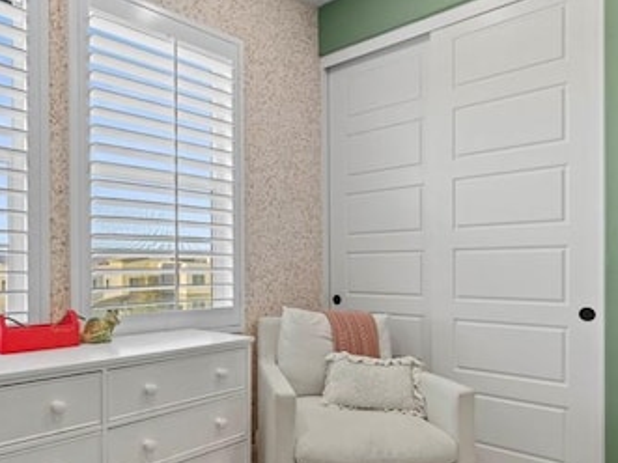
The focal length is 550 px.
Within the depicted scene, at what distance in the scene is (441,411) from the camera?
7.63 ft

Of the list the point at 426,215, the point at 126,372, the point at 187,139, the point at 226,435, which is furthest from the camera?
the point at 426,215

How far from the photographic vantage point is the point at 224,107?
2918 mm

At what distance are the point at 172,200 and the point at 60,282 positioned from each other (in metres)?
0.70

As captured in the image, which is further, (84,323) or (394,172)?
(394,172)

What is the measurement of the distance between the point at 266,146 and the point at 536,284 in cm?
157

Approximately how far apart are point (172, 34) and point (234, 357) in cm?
157

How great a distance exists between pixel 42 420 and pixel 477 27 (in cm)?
273

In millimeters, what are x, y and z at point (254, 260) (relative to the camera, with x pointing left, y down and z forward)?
(317, 166, 3047)

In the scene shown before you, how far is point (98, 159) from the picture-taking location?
2267 mm

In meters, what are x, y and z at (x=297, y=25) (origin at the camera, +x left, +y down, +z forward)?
(0.09, -1.26, 3.50)

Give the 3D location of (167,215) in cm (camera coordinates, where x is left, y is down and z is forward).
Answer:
(69, -7, 256)

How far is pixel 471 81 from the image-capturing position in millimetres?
3020

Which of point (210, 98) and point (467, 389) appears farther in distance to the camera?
point (210, 98)

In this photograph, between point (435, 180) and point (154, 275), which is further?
point (435, 180)

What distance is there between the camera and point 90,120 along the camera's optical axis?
2.25m

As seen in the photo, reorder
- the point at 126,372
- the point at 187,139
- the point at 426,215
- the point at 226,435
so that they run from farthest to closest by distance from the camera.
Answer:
1. the point at 426,215
2. the point at 187,139
3. the point at 226,435
4. the point at 126,372

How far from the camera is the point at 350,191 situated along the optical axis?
349 cm

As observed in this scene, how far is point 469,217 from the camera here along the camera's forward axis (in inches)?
117

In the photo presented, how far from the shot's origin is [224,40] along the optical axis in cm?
293

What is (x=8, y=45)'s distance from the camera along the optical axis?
1997 millimetres

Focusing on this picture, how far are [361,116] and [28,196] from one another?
2.09 m

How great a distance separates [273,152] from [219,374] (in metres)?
1.47
